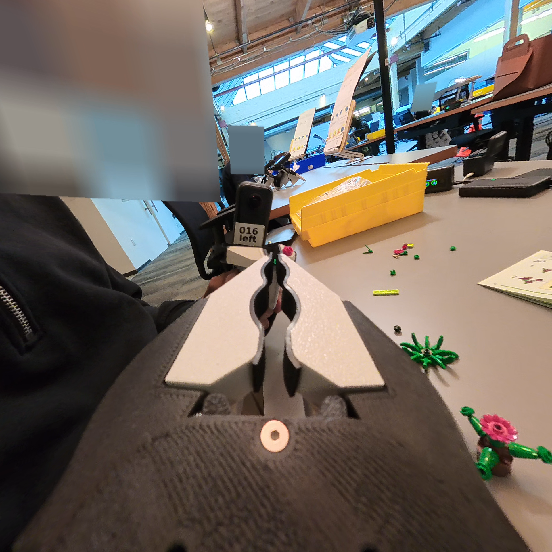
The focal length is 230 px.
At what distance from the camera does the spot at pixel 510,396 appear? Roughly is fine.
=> about 17 cm
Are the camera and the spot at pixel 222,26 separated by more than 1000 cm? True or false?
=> false
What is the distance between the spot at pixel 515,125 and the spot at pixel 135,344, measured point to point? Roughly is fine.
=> about 301 cm
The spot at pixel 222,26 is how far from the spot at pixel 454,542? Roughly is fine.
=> about 657 cm
